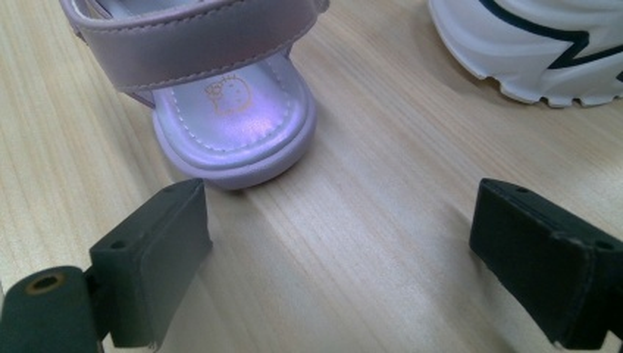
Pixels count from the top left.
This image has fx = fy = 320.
Prompt: I'm checking: the surface at 250,325 further than 4 centimetres from the camera?
Response: Yes.

Prompt: I'm checking: the surface at 319,289 further than 4.2 centimetres from the camera?
Response: Yes.

Prompt: I'm checking: the surface at 288,121 further than 20 centimetres from the camera?
Response: No.

Prompt: I'm checking: the surface at 548,308 further than 3 centimetres from the camera?
Response: Yes.

